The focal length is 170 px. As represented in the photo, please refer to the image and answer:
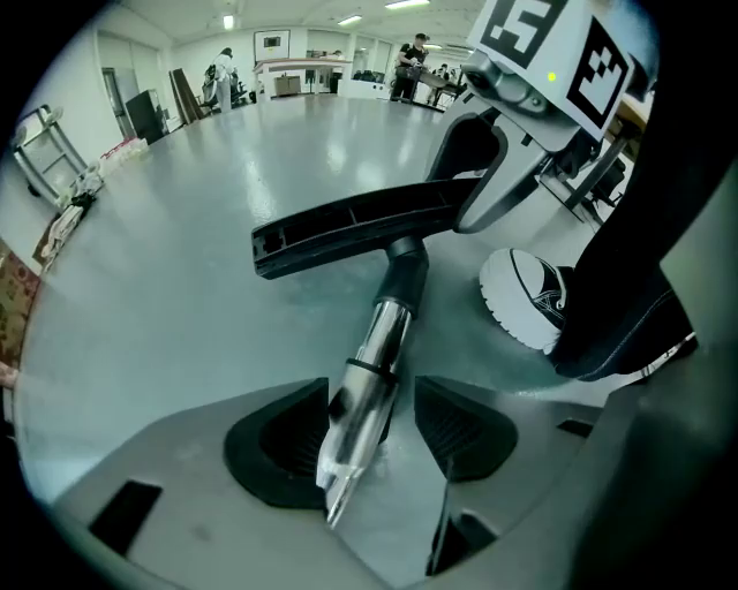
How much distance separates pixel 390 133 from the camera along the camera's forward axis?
0.493 meters

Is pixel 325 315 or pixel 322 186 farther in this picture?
pixel 322 186

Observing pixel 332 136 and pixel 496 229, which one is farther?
pixel 332 136

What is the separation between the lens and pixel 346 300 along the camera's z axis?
0.170 m

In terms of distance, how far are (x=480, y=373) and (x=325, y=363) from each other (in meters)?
0.157

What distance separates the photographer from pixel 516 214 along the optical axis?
0.329 metres

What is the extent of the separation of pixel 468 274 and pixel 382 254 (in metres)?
0.121

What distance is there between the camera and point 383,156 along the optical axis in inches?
14.21

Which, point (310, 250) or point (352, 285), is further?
point (352, 285)

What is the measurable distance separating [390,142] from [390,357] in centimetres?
59.7

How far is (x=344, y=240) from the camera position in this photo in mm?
144

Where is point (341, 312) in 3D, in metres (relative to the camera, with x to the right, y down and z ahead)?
(-0.029, 0.016, 0.163)

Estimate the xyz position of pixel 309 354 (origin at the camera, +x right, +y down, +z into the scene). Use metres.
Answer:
(-0.054, 0.050, 0.140)

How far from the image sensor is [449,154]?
151 millimetres

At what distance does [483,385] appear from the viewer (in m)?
0.154

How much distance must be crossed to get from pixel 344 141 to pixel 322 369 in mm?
548

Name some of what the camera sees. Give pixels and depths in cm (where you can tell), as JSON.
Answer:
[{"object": "floor nozzle", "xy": [345, 231], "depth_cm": 13.8}, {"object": "white shoe", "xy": [526, 300]}, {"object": "grey floor", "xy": [174, 288]}, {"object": "chrome wand", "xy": [376, 350], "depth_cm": 12.5}]

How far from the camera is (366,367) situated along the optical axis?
0.393 feet
